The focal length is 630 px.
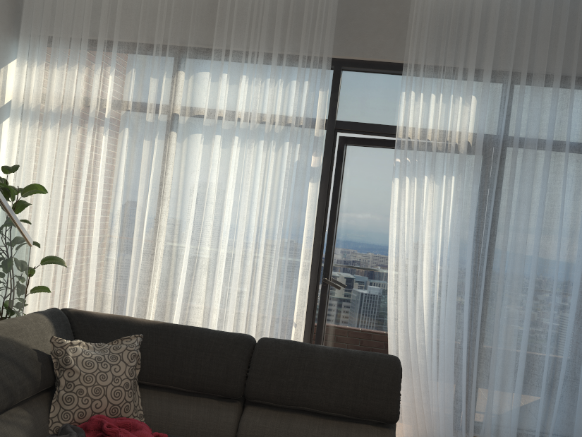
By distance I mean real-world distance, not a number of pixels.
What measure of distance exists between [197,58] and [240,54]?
14.3 inches

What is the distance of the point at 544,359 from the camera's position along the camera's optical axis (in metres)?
4.03

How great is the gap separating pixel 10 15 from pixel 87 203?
59.2 inches

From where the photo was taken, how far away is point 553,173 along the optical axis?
4154mm

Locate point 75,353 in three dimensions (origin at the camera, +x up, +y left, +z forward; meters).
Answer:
(-0.54, 0.87, 2.49)

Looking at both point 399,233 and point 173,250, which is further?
point 173,250

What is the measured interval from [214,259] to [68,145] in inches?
55.0

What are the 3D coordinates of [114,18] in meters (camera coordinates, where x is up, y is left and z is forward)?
(1.47, 1.29, 4.56)

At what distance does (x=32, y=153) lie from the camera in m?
4.48

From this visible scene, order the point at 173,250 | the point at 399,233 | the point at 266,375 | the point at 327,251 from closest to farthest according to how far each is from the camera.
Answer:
the point at 266,375
the point at 399,233
the point at 173,250
the point at 327,251

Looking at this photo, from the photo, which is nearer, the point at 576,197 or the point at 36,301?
the point at 576,197

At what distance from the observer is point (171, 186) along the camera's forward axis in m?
4.37

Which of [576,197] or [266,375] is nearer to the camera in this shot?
[266,375]

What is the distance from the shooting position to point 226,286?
14.3ft

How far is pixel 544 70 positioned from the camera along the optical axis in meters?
4.08

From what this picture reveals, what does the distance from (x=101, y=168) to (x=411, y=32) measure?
234 cm

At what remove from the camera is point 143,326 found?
2.83 m

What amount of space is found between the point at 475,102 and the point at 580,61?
0.73 metres

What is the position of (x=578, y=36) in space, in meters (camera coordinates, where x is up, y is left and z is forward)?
(1.17, -1.84, 4.09)

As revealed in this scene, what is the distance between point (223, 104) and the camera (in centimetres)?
449

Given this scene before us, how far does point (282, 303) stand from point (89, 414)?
2.01 metres

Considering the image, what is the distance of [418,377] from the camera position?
3906 millimetres

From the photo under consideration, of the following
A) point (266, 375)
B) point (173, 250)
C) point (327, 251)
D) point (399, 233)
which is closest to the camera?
point (266, 375)
